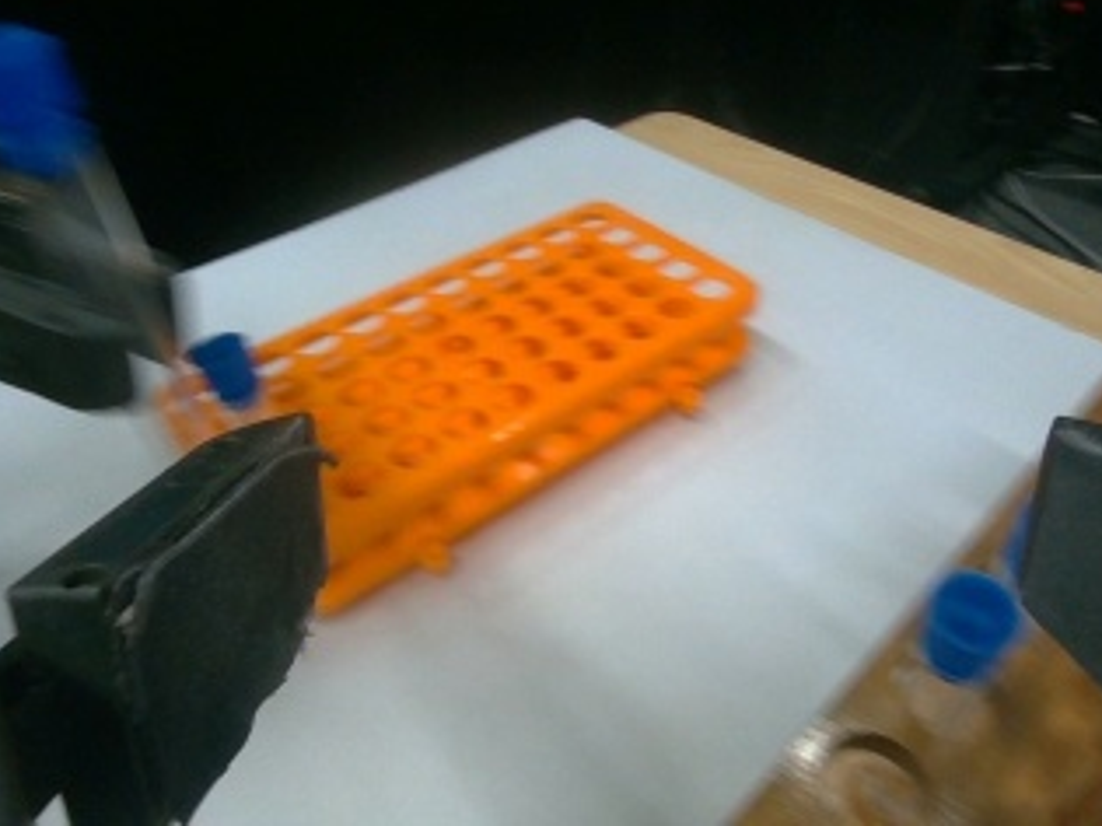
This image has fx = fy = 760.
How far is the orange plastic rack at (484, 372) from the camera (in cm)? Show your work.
Real size ≈ 19.6 cm
Edges: (340, 463), (750, 284)
Apparent size = √((750 − 340)² + (463 − 284)²) = 447 px
Depth = focal length × real size ÷ apparent size = 760 × 19.6 ÷ 447 = 33.3 cm
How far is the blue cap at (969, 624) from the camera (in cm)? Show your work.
Real size ≈ 2.1 cm
Edges: (937, 674), (996, 582)
Apparent size = √((996 − 937)² + (674 − 582)²) = 109 px
Depth = focal length × real size ÷ apparent size = 760 × 2.1 ÷ 109 = 14.6 cm
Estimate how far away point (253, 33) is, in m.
0.978
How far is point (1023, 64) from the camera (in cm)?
158.7
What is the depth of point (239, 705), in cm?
7.1
